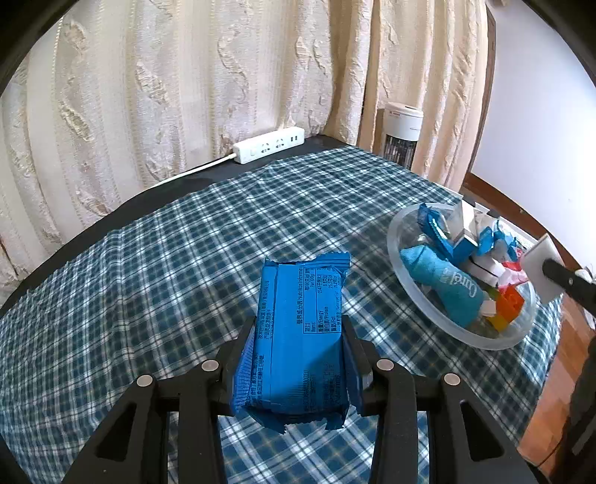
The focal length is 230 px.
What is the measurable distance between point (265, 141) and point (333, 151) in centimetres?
16.1

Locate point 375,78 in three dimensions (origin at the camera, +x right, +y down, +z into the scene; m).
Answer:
(0.206, -0.498, 0.453)

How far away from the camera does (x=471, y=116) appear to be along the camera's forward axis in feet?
2.577

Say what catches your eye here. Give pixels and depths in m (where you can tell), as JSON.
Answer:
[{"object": "clear round plastic bowl", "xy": [404, 282]}, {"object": "blue foil snack packet", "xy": [298, 335], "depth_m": 0.103}]

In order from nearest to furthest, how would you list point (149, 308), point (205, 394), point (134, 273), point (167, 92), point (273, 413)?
point (205, 394), point (273, 413), point (149, 308), point (134, 273), point (167, 92)

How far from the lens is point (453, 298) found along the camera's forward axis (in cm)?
19.0

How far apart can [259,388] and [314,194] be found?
0.317 meters

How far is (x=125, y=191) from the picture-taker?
359 millimetres

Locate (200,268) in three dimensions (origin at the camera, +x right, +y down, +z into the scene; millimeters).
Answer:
(-119, 8, 258)

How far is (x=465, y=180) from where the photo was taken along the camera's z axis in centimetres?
197.4

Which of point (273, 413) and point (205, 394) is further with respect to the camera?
point (273, 413)

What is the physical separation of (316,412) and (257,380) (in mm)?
30

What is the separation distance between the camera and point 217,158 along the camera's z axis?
455 millimetres

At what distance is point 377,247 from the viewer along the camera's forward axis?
27.5cm

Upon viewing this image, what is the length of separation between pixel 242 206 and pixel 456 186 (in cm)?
137.1

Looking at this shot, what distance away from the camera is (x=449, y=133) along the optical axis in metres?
0.789

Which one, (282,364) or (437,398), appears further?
(282,364)

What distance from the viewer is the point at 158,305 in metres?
0.221
